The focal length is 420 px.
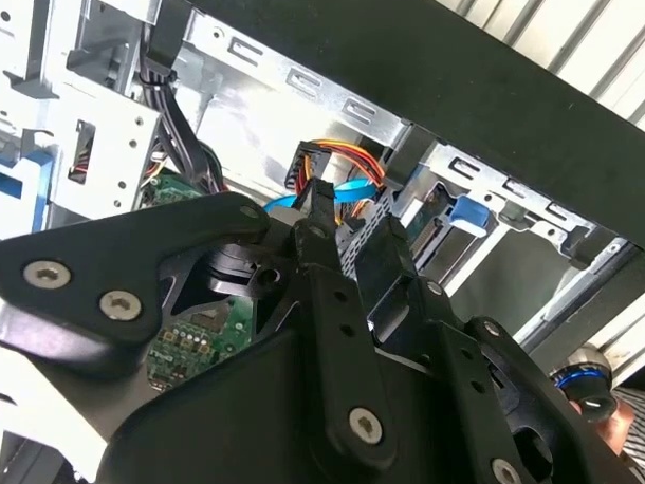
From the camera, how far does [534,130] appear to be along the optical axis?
0.485 ft

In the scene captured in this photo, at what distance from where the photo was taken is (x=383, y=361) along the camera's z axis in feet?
0.292

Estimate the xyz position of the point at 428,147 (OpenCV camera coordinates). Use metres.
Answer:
(0.040, -0.035, 0.157)

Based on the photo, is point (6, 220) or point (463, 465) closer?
point (463, 465)

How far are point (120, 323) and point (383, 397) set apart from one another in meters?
0.045

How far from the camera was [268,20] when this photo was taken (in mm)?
134

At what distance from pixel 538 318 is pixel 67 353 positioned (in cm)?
20.1

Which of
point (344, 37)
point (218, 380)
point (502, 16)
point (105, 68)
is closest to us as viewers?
point (218, 380)

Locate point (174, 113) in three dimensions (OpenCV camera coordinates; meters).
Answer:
(-0.070, -0.061, 0.197)

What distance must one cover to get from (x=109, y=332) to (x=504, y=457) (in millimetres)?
68

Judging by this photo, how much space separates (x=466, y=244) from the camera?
198 mm

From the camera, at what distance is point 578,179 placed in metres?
0.156

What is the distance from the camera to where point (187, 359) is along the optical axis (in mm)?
441

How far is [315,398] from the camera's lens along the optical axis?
0.220 feet

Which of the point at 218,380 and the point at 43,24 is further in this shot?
the point at 43,24

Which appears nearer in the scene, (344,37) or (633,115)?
(344,37)

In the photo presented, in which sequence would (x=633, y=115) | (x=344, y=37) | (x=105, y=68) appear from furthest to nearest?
(x=633, y=115), (x=105, y=68), (x=344, y=37)

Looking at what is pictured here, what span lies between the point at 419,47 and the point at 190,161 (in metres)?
0.129

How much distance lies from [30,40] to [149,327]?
5.53 inches

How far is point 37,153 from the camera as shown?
0.552 feet

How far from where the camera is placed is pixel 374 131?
15.6cm

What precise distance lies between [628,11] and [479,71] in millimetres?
234

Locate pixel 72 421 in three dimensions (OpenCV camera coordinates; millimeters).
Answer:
(-37, 27, 62)
